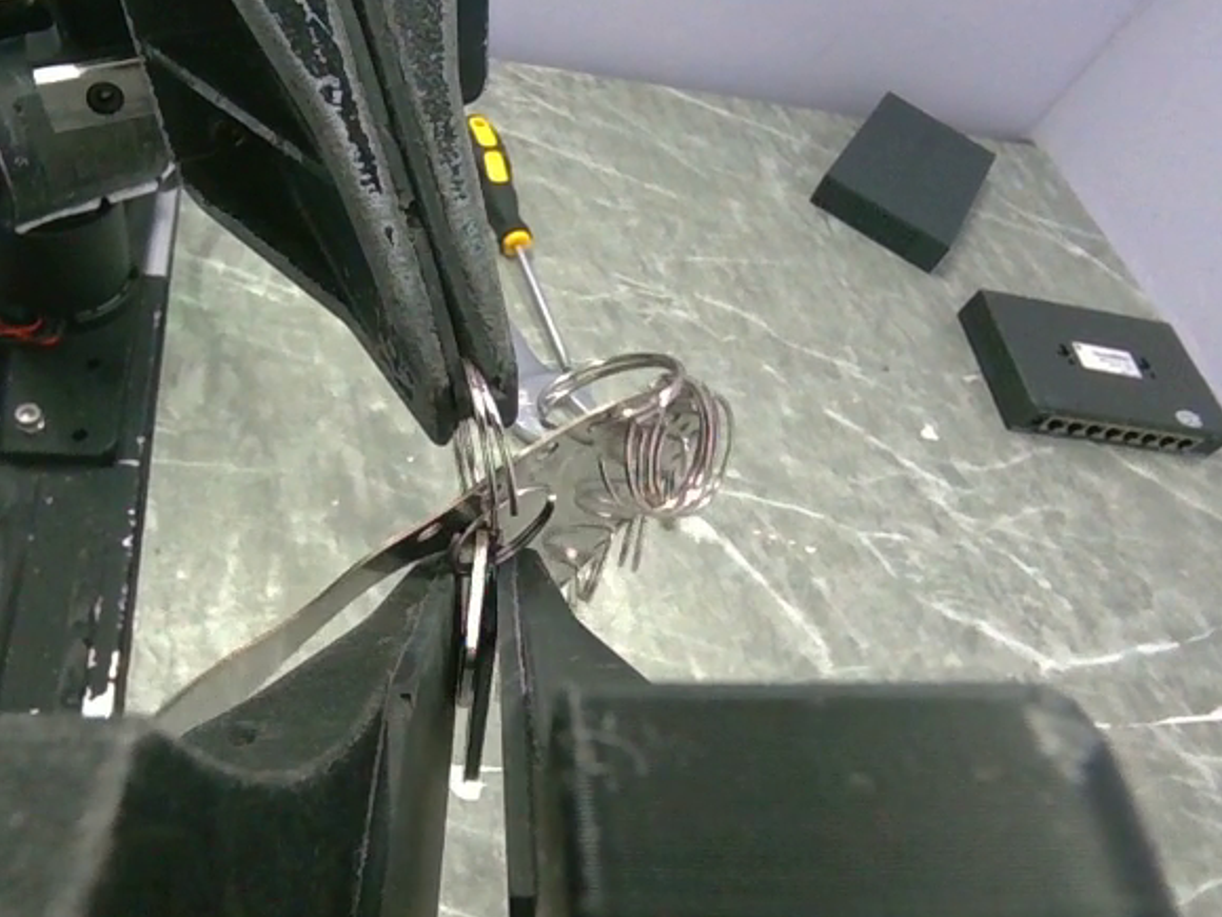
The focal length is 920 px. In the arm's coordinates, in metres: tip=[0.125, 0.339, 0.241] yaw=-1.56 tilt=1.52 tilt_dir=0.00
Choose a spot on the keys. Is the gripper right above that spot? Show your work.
Keys: pixel (536, 509)
Spot straight below the gripper: (482, 569)
Offset right in the picture ≈ 0.004 m
Offset up in the picture ≈ 0.000 m
Picture right, in the arm's axes = (cos(yaw), sin(yaw)) = (cos(-1.56), sin(-1.56)) = (0.011, -1.000)
Picture up, in the arm's axes = (-sin(yaw), cos(yaw)) = (1.000, 0.011)
Move = offset right × picture right + offset up × picture up = 0.004 × (0.011, -1.000) + 0.000 × (1.000, 0.011) = (0.000, -0.004) m
New position = tip + move = (0.125, 0.339) + (0.000, -0.004) = (0.125, 0.335) m
Distance to move = √(0.000² + (-0.004)²) = 0.004 m
Lined up (within 0.02 m)? 0.004 < 0.02, so yes
